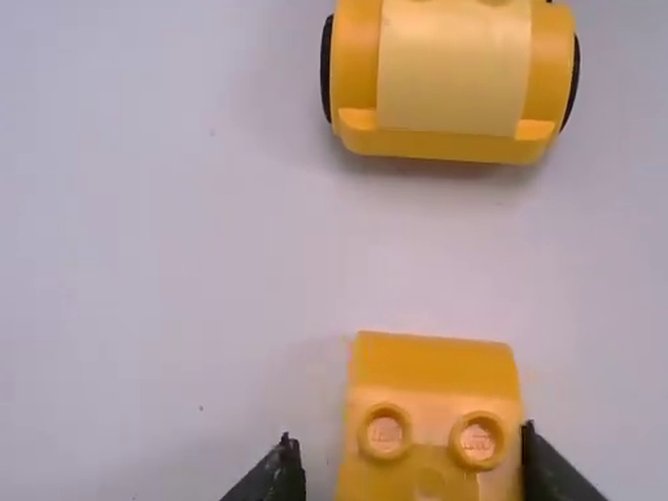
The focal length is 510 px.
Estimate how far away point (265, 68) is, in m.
0.151
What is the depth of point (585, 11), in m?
0.165
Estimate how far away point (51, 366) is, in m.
0.112
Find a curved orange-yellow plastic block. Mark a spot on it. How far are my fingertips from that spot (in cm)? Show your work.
Where the fingertips would meet: at (402, 466), depth ≈ 9.5 cm
Curved orange-yellow plastic block: at (428, 499), depth ≈ 8.4 cm
Forward = object depth - fingertip depth = 8.4 - 9.5 = -1.1 cm
Right of the fingertips ≈ 0.4 cm
Down from the fingertips ≈ 0.2 cm
Straight-line distance = √(forward² + right² + down²) = √((-1.1)² + 0.4² + 0.2²) = 1.2 cm
